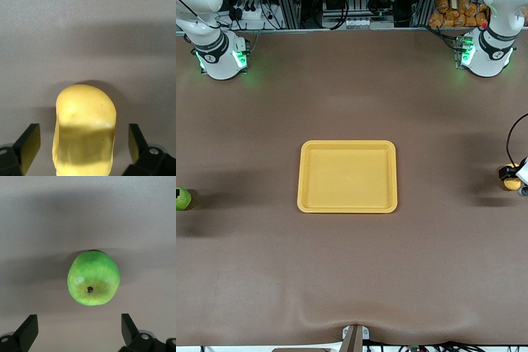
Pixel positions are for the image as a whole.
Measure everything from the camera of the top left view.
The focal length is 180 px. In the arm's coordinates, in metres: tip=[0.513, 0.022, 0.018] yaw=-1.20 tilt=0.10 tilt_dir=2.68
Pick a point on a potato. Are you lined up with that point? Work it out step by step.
Potato: at (84, 135)
Going straight down, the gripper lands at: (84, 138)
Error right in the image ≈ 0.005 m
Error up in the image ≈ 0.018 m
Image right, in the arm's axes = (cos(yaw), sin(yaw)) = (cos(-1.20), sin(-1.20)) = (0.362, -0.932)
Image up, in the arm's axes = (-sin(yaw), cos(yaw)) = (0.932, 0.362)
Move = error right × image right + error up × image up = 0.005 × (0.362, -0.932) + 0.018 × (0.932, 0.362) = (0.019, 0.002) m
Target = tip + move = (0.513, 0.022) + (0.019, 0.002) = (0.532, 0.024) m
Distance to move = √(0.019² + 0.002²) = 0.019 m
Lined up (within 0.02 m)? 0.019 < 0.02, so yes
